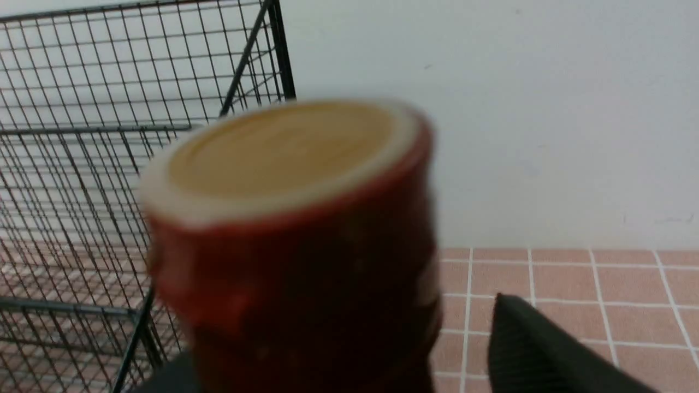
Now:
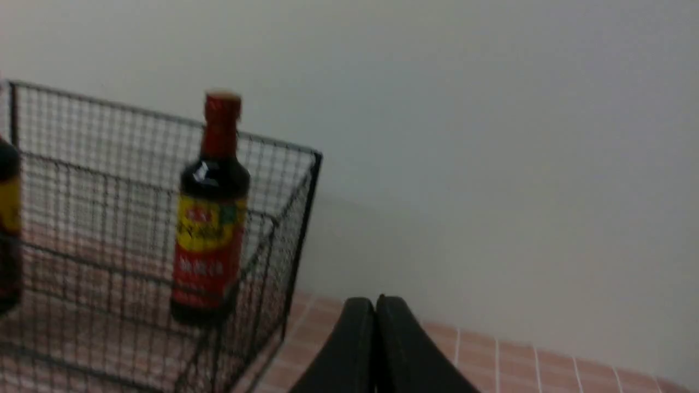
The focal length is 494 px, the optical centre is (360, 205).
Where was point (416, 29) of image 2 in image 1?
out of view
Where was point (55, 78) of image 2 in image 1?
out of view
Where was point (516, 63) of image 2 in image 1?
out of view
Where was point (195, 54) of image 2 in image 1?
out of view
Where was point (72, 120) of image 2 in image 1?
out of view
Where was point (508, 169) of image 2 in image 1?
out of view
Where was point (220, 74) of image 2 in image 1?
out of view
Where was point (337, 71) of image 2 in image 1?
out of view
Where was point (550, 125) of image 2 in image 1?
out of view
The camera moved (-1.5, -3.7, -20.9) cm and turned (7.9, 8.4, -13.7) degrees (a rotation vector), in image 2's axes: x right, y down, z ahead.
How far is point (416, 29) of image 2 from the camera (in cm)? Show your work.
In image 1: out of view, so can't triangulate
Depth by eye ≈ 53.1 cm
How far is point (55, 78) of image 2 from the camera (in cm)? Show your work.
In image 1: out of view, so can't triangulate
Depth by eye ≈ 64.3 cm
